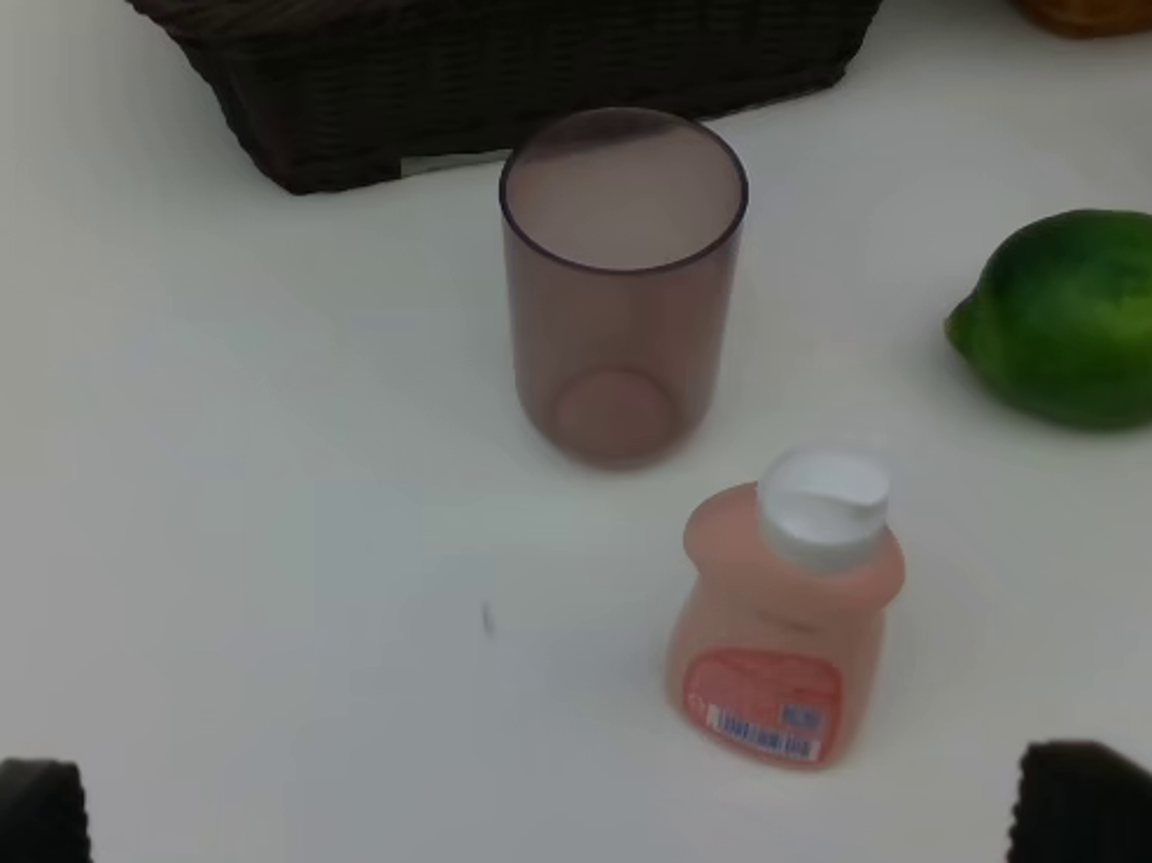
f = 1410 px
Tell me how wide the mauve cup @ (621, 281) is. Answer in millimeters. roughly 63 millimeters
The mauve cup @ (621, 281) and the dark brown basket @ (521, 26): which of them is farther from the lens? My answer is the dark brown basket.
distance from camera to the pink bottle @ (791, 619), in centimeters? Estimated at 33.0 centimeters.
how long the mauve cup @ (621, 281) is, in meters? 0.114 meters or so.
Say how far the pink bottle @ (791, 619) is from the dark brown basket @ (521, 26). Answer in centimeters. Roughly 25.1 centimeters.
